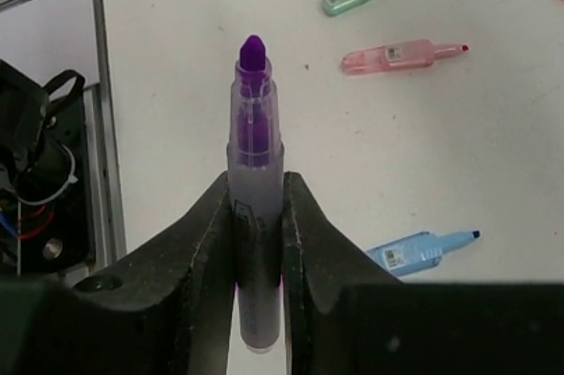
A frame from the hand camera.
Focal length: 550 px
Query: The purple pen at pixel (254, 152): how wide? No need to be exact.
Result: 1 cm
